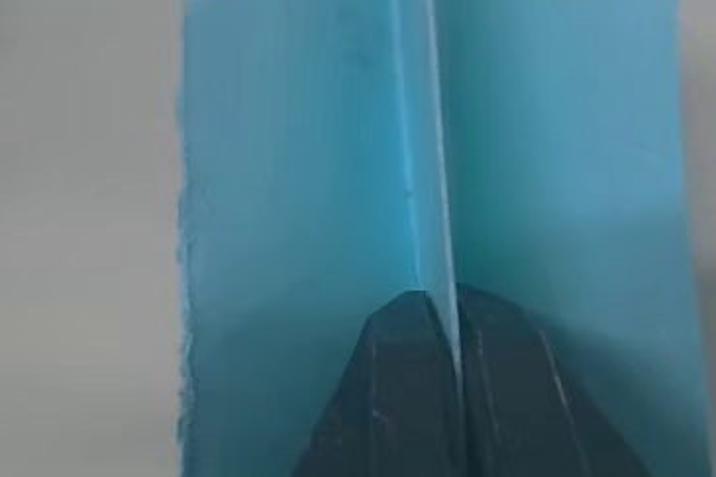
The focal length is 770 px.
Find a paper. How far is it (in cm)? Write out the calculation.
Pixel: (354, 177)
Endpoints: (180, 228), (683, 192)
Apparent span = √((683 - 180)² + (228 - 192)²) = 504 px
True span ≈ 6.6 cm
Depth = focal length × true span / apparent span = 770 × 6.6 / 504 = 10.1 cm
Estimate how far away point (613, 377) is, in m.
0.091
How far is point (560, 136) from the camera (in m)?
0.102
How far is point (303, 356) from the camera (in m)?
0.096
